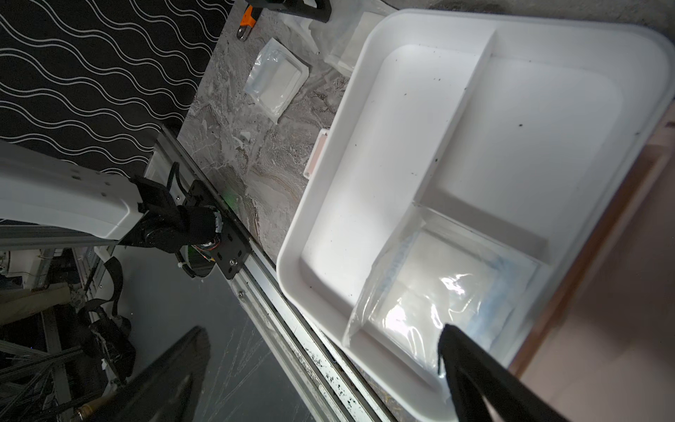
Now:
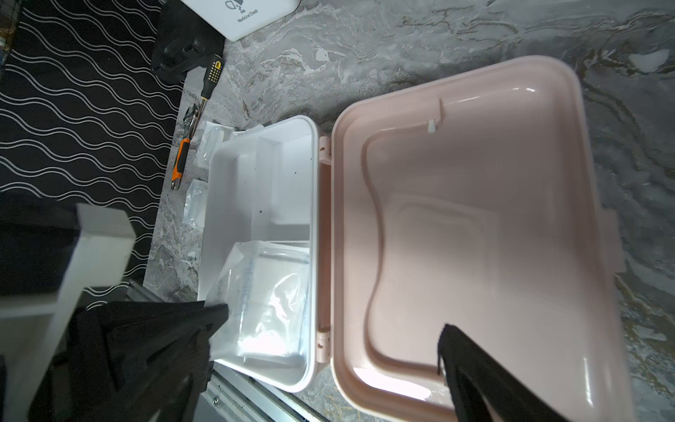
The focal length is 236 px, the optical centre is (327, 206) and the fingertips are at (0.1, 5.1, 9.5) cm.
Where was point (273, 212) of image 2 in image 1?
[446, 168]
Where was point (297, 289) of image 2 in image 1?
[470, 297]
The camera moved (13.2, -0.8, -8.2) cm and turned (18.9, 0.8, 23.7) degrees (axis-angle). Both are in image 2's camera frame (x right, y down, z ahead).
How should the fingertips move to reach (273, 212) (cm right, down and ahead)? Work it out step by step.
Same point in image 1: (446, 168)
Lens distortion: small
Corrected for the turn = (446, 168) rotated by (-18.9, -0.8, -23.7) degrees = (430, 202)
Parallax in x = 430 − 273 = 157 px
Pixels from centre = 430 − 327 = 103 px
Depth = (focal length × move right − pixels from centre × move ahead) / parallax = (236 × 13.2 − 103 × (-8.2)) / 157 = (3115.2 − (-844.6)) / 157 = 3959.8 / 157 = 25.2 cm
Right of the camera = (x − centre x) × depth / focal length = (273 − 327) × 25.2 / 236 = -5.8 cm
Down from the camera = (y − centre y) × depth / focal length = (212 − 206) × 25.2 / 236 = 0.6 cm
From the fingertips = (right, down, depth) − fingertips = (-5.8, 0.6, 25.2) − (0.1, 5.1, 9.5) = (-5.9, -4.5, 15.7) cm
Between the fingers? no
